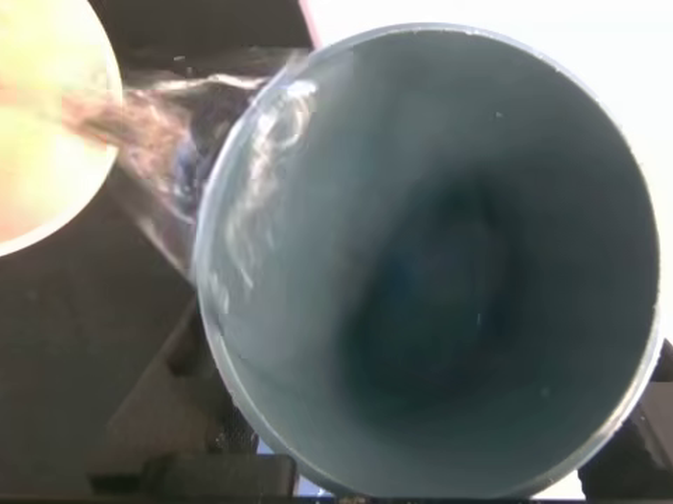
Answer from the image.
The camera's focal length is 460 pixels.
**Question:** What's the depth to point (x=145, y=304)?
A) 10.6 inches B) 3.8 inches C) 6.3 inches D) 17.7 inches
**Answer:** A

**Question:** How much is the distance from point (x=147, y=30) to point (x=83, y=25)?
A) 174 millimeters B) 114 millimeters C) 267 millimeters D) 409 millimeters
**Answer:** B

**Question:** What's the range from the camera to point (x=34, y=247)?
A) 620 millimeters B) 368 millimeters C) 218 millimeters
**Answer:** C

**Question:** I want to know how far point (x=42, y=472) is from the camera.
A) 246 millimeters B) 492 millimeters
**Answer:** A

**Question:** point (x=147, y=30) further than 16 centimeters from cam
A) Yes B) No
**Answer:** A

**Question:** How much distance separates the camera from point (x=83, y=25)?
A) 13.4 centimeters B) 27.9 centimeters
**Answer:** A

